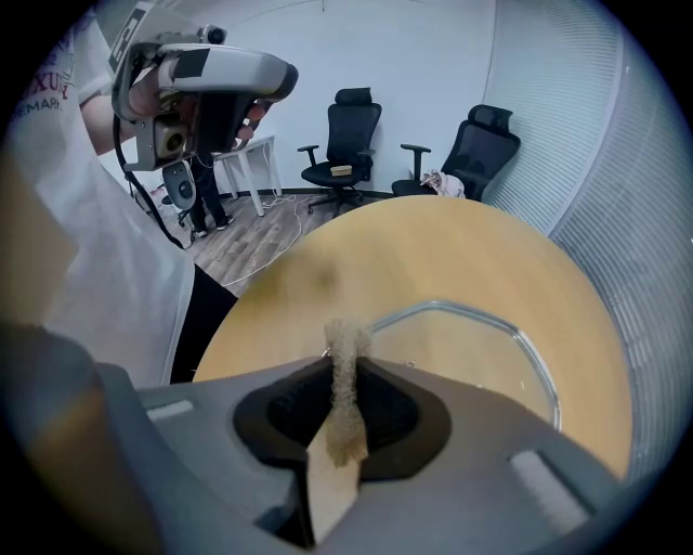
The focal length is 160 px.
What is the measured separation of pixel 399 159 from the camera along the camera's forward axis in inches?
57.40

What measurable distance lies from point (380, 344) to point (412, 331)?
3.6 centimetres

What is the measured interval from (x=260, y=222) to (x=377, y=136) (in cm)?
149.2

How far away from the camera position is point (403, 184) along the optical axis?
109.0cm

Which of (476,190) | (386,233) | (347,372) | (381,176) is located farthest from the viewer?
(381,176)

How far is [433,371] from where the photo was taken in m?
0.129

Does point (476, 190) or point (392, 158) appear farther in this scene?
point (392, 158)

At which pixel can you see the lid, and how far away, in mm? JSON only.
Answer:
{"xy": [475, 352], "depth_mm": 136}

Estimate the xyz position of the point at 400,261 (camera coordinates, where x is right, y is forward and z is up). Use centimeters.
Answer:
(7.1, 21.5, 2.0)

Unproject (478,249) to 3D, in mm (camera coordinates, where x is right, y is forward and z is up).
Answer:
(230, 242, 47)

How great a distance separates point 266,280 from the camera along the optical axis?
0.192 meters

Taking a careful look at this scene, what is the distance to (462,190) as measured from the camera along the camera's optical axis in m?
0.896

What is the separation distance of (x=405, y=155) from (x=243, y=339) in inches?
76.71

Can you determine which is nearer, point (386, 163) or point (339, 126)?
point (339, 126)

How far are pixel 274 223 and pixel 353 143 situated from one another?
107.7 centimetres

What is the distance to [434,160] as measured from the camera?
1.354m

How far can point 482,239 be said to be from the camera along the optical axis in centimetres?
26.4

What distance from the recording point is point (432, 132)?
1.162m
